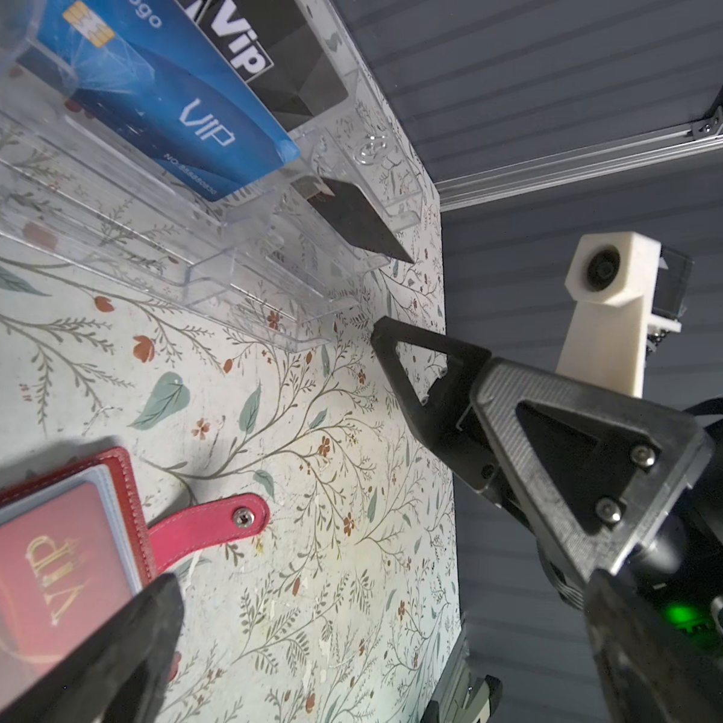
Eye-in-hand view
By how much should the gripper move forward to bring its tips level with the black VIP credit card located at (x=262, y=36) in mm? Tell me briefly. About 121 millimetres.
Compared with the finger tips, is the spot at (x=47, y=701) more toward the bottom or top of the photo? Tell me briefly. The spot at (x=47, y=701) is nearer the bottom of the photo than the finger tips.
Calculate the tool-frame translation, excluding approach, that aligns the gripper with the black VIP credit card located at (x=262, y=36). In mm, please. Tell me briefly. Translate 44 millimetres left and 121 millimetres up.
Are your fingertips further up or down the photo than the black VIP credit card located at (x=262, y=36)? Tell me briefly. In the photo, the fingertips appear further down.
